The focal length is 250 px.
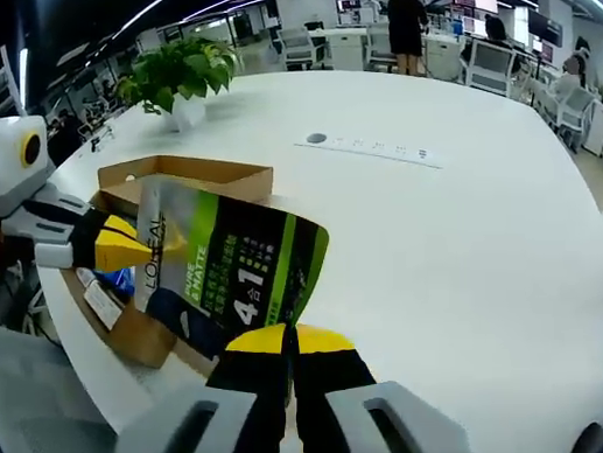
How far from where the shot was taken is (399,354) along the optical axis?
200 mm

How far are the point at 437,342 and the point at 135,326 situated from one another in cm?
29.5

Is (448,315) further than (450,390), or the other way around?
(448,315)

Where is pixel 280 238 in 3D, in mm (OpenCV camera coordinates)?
(-11, 6, 126)

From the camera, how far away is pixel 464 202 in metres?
0.308

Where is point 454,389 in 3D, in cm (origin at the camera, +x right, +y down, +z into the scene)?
(14.7, 15.5, 16.1)

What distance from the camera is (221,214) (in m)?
0.139

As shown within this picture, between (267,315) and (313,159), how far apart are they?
1.140ft

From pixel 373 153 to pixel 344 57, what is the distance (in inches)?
109.94

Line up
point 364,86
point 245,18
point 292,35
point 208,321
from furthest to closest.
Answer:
point 245,18 > point 292,35 > point 364,86 > point 208,321

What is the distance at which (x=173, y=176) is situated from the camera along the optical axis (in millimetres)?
438

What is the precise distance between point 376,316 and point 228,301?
0.157 metres

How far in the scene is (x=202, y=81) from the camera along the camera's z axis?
22.11 inches

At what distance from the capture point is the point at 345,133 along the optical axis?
1.571 ft

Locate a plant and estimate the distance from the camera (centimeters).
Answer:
[177, 75], 51.1 centimeters

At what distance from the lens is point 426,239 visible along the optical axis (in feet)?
0.923

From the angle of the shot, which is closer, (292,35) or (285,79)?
(285,79)

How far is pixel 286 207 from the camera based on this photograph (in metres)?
0.358
